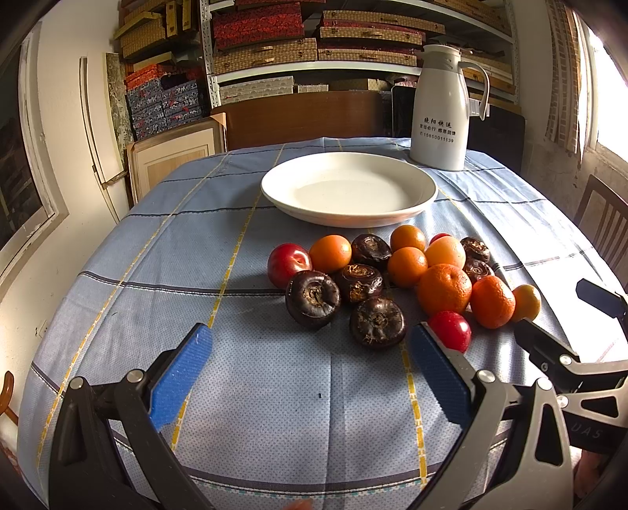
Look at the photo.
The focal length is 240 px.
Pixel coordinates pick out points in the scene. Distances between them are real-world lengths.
Give an estimate of the distance between the spot at pixel column 387, row 408 and the spot at pixel column 170, row 380.
Answer:
Looks like 13.0 cm.
Does the spot at pixel column 394, row 315 appear closer to the camera than the spot at pixel column 353, row 236 in this picture? (Y/N)
Answer:
Y
Which one is closer to the lens, the spot at pixel column 170, row 380 or the spot at pixel column 387, row 408, in this image?
Answer:
The spot at pixel column 170, row 380.
Using depth, how far is the spot at pixel column 344, row 93 from the spot at pixel column 394, row 315?
Answer:
That's roughly 123.4 cm.
I'd like the distance from the camera to the spot at pixel column 293, row 295.
Answer:
Depth: 17.8 cm.
